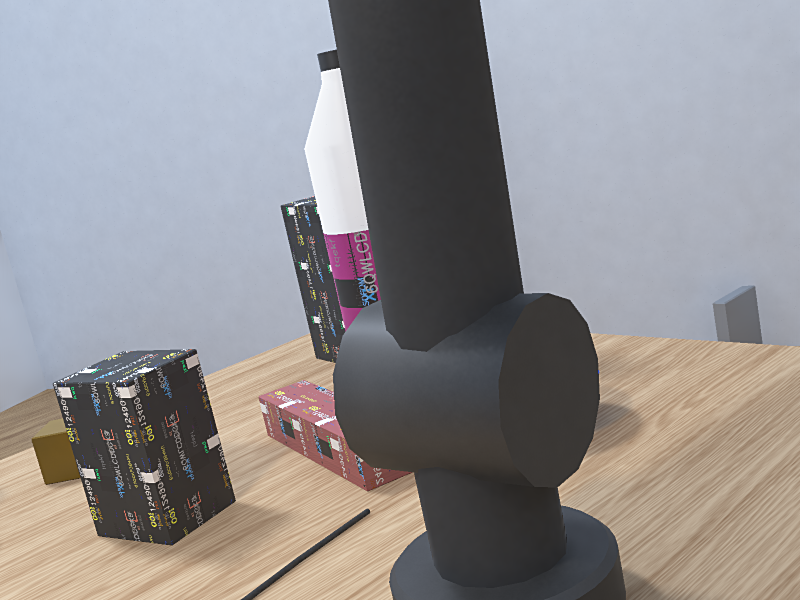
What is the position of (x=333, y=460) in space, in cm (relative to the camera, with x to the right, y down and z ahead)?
(-5.0, 12.1, 75.0)

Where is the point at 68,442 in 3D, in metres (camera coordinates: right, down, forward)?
(-0.285, 0.123, 0.859)

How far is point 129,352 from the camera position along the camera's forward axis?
2.461ft

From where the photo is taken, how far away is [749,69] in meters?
3.248

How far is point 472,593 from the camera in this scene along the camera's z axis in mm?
479

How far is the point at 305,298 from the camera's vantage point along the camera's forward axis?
107.0cm

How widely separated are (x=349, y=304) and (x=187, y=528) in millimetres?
274

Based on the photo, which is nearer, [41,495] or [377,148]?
[377,148]

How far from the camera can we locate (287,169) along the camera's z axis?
4.103 meters

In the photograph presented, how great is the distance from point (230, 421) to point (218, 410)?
47mm

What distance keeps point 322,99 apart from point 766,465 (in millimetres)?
480

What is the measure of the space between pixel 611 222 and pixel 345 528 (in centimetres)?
307.1

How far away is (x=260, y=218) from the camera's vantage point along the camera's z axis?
4.229m

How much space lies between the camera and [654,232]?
139.10 inches

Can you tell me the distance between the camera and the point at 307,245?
1.031m

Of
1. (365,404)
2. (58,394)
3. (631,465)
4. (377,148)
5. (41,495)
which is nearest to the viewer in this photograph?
(377,148)

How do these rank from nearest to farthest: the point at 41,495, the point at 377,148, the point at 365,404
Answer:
1. the point at 377,148
2. the point at 365,404
3. the point at 41,495

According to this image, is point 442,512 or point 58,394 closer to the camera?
point 442,512

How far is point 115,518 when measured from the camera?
28.12 inches

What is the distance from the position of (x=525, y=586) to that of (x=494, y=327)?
129mm

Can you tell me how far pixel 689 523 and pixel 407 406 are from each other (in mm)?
213

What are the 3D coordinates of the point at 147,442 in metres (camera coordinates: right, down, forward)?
(-0.171, 0.096, 0.675)
